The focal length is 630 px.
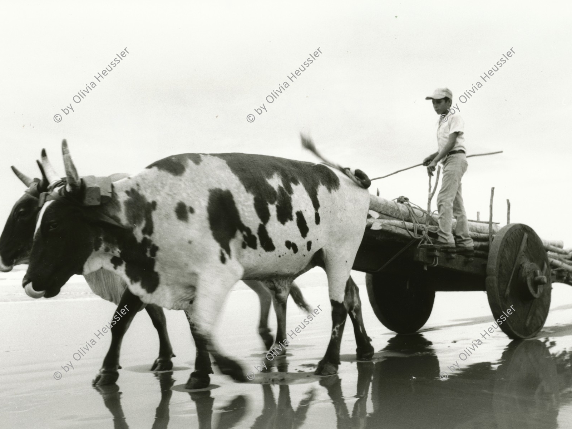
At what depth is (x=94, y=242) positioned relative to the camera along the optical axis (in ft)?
14.5

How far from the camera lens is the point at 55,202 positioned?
441 centimetres

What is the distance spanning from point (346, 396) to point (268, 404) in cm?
57

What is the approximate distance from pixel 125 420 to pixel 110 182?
5.36 ft

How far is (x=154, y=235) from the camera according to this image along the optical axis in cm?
446

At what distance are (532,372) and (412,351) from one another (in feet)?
4.92

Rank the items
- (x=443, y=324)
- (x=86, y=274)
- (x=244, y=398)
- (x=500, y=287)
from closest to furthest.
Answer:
1. (x=244, y=398)
2. (x=86, y=274)
3. (x=500, y=287)
4. (x=443, y=324)

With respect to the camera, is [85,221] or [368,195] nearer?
[85,221]

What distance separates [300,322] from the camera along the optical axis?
9344 millimetres

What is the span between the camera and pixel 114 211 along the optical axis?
4424 mm

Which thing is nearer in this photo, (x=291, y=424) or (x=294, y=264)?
(x=291, y=424)

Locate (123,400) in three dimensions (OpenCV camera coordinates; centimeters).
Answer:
(-112, 128, 435)

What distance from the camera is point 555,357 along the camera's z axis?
589 cm

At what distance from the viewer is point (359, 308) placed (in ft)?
19.9

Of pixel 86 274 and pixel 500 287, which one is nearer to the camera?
pixel 86 274

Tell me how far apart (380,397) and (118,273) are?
6.68 feet

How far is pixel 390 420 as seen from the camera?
147 inches

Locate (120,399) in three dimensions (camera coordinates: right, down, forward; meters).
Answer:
(-1.15, 1.29, 4.39)

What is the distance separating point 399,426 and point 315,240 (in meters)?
1.90

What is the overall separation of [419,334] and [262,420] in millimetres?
4481

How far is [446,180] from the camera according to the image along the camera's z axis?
630 cm

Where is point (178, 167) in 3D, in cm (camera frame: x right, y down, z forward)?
(-79, -34, 468)

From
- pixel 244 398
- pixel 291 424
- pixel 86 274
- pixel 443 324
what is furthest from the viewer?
pixel 443 324
